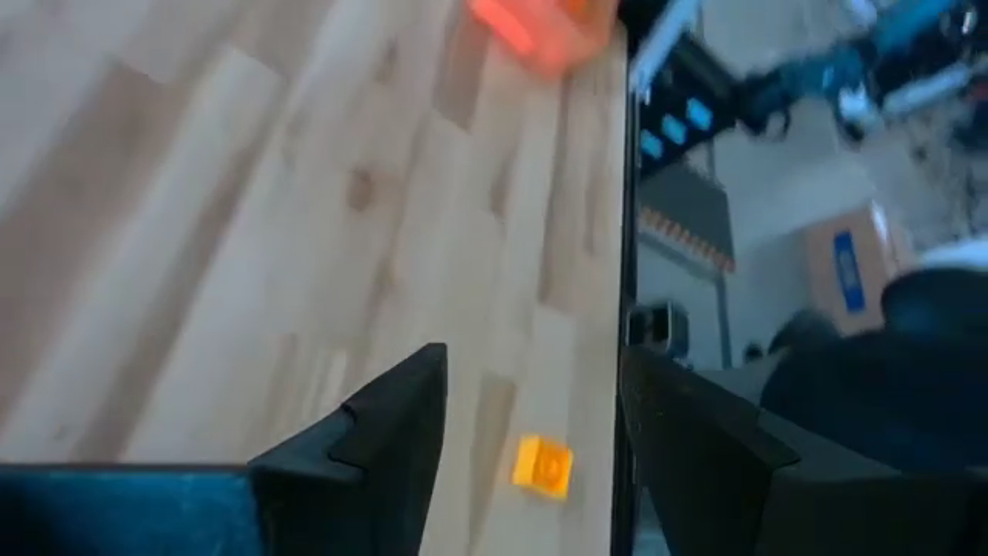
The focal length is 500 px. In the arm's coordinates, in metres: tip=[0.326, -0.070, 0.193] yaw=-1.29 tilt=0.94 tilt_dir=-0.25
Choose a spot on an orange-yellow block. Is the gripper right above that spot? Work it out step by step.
Orange-yellow block: at (544, 464)
Spot straight below the gripper: (294, 449)
Error right in the image ≈ 0.160 m
Error up in the image ≈ -0.001 m
Image right, in the arm's axes = (cos(yaw), sin(yaw)) = (cos(-1.29), sin(-1.29)) = (0.277, -0.961)
Image up, in the arm's axes = (-sin(yaw), cos(yaw)) = (0.961, 0.277)
Move = error right * image right + error up * image up = 0.160 * (0.277, -0.961) + (-0.001) * (0.961, 0.277) = (0.043, -0.154) m
New position = tip + move = (0.326, -0.070) + (0.043, -0.154) = (0.369, -0.224) m
Distance to move = sqrt(0.043^2 + (-0.154)^2) = 0.160 m
Lined up (within 0.02 m)? 0.160 >= 0.02, so no
